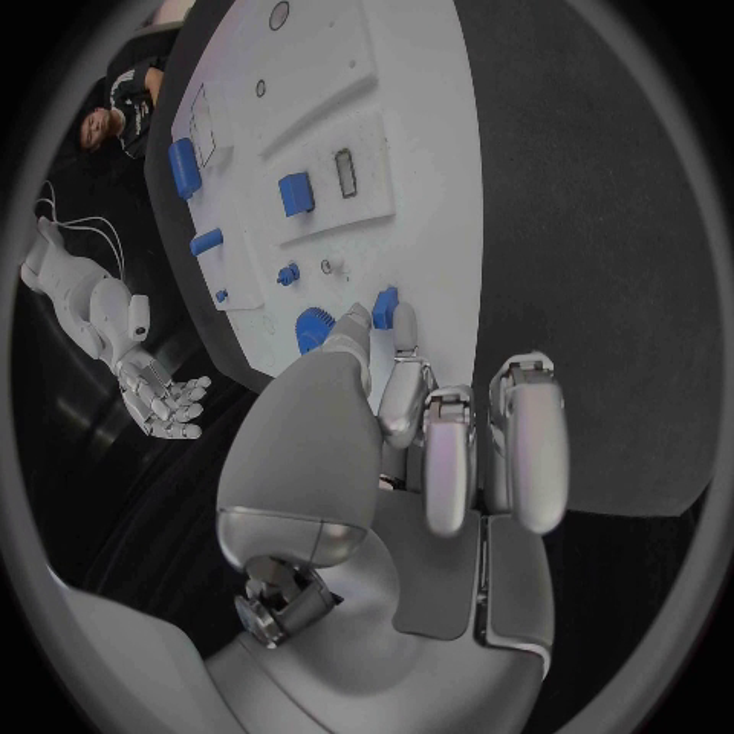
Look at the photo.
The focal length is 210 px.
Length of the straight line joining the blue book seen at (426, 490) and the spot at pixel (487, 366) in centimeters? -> This image doesn't seem to have a blue book in it.
Where in the image do you see a small blue peg, and how far from the camera (in centimeters)? -> (384, 306), 12.8 cm
Locate a blue gear with one point. -> (314, 328)
